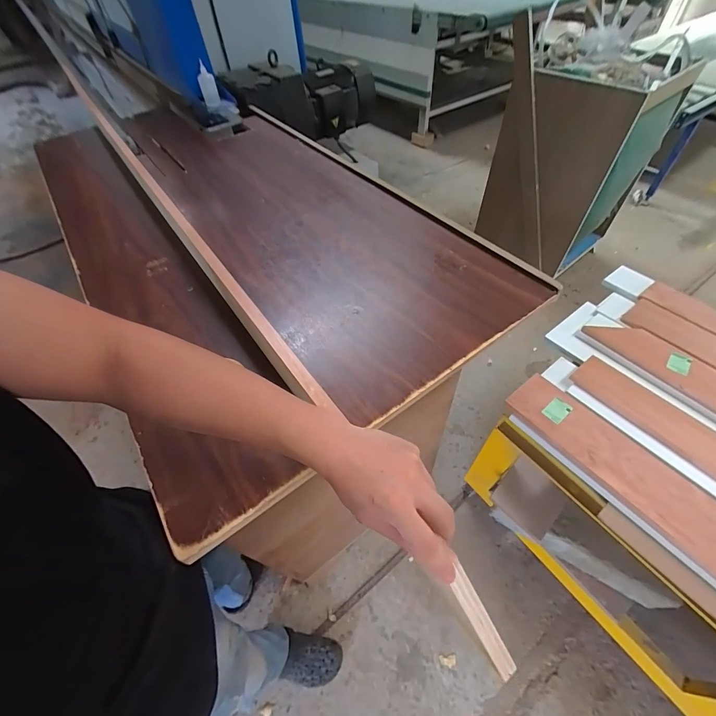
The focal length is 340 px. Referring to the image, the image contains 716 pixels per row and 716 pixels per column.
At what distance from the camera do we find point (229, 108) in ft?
4.311

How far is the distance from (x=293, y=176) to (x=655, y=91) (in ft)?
4.611

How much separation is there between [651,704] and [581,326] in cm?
105.2

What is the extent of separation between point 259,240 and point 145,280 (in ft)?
0.831

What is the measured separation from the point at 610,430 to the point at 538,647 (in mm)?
762

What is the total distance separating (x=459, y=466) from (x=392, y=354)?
3.111 feet

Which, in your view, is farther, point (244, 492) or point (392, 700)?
point (392, 700)

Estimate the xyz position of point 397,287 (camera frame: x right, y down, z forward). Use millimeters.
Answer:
(76, -137, 665)

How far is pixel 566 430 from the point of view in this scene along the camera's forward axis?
0.727 m

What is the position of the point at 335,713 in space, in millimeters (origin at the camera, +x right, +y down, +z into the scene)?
(-63, 988, 953)

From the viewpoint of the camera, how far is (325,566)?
1.161 meters

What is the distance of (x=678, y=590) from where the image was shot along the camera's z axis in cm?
63.0

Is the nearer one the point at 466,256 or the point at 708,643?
the point at 466,256

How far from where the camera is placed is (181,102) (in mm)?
1384

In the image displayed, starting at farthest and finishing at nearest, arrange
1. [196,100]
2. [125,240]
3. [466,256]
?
[196,100] > [125,240] > [466,256]

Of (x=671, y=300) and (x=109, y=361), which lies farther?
(x=671, y=300)

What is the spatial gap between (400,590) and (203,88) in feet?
6.071

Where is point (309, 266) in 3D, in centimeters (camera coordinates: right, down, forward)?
(-9.6, -18.1, 67.9)

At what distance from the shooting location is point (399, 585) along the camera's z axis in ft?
3.675

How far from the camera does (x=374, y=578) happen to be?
1.138 m

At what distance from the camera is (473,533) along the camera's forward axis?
4.036 ft

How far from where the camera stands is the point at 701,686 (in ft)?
2.520

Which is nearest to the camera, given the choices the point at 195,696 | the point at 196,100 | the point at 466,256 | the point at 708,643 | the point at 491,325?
the point at 195,696
